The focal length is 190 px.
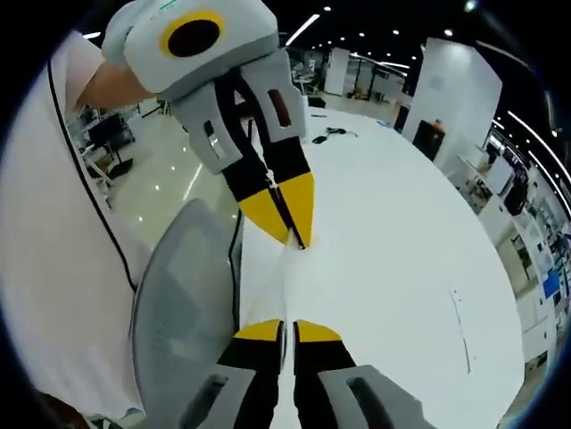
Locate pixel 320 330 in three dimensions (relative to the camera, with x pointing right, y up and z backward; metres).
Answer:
(0.018, -0.053, -0.088)

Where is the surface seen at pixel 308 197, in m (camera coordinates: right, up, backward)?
(0.013, 0.019, -0.114)

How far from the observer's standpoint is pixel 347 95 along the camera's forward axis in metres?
4.754

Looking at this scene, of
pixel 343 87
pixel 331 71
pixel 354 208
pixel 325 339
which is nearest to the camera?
pixel 325 339

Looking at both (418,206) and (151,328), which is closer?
(151,328)

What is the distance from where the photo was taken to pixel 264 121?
9.9 cm

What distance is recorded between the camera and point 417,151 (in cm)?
105.7

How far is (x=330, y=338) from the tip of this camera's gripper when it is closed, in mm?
48

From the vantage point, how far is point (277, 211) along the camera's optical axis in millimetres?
116

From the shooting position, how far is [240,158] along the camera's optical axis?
106mm

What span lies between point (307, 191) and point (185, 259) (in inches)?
10.92

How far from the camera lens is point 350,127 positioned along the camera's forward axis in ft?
3.662

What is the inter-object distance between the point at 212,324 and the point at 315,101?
4869 mm

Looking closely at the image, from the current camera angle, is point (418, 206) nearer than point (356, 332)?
No

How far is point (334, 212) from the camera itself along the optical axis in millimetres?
533

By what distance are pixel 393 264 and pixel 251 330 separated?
1.497 ft

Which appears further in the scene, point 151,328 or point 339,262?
point 339,262

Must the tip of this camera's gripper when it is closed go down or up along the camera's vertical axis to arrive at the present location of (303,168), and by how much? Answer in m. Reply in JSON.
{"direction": "up", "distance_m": 0.092}

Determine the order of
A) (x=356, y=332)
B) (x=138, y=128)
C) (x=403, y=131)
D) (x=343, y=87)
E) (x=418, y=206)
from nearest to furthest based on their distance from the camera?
(x=356, y=332) < (x=418, y=206) < (x=403, y=131) < (x=138, y=128) < (x=343, y=87)

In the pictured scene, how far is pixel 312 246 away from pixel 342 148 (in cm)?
61.7

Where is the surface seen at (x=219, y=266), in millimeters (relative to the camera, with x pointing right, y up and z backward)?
(-141, -79, -373)

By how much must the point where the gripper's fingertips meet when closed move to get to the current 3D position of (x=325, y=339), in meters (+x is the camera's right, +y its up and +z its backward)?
(0.008, 0.002, 0.048)

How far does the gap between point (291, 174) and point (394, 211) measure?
0.588m

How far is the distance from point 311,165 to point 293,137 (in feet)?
2.051

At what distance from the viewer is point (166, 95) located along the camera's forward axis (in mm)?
73

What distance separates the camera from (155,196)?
5.978 ft

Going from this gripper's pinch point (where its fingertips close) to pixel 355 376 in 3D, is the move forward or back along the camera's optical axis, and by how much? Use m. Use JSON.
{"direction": "back", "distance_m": 0.081}
